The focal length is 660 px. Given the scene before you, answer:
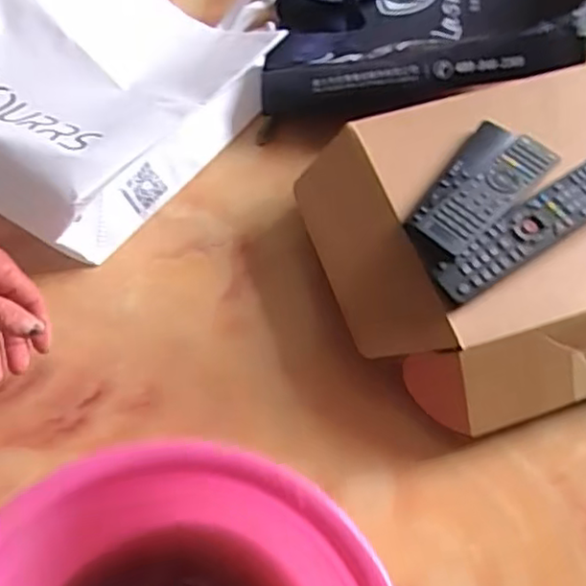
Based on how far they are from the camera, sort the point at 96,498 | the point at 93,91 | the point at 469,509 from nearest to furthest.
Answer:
the point at 96,498 < the point at 469,509 < the point at 93,91

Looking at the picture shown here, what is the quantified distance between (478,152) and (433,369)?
0.211 meters

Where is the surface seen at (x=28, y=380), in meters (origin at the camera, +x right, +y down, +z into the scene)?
(-0.246, 0.081, 0.603)

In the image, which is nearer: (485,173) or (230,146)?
(485,173)

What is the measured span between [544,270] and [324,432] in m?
0.236

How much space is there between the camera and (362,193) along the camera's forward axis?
0.608 meters

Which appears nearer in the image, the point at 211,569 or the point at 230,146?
the point at 211,569

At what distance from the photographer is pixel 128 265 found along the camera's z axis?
2.182ft

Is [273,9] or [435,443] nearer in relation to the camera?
[435,443]

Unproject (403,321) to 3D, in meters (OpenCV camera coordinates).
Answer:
(0.095, 0.025, 0.563)

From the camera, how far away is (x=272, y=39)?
2.365 ft

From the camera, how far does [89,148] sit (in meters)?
0.614

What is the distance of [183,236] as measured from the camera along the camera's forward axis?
0.683 metres

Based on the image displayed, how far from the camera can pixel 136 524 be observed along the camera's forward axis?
501mm

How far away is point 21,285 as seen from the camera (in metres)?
0.548

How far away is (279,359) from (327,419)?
0.241 feet

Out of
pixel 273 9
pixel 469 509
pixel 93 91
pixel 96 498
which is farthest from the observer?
pixel 273 9

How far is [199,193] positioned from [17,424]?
296mm

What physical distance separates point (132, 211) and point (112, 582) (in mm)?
356

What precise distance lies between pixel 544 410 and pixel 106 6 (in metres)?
0.663

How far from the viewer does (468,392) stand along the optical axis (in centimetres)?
54.6

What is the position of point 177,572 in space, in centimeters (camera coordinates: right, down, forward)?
(-9.0, 21.9, 50.7)

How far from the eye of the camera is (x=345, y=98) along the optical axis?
2.305 ft
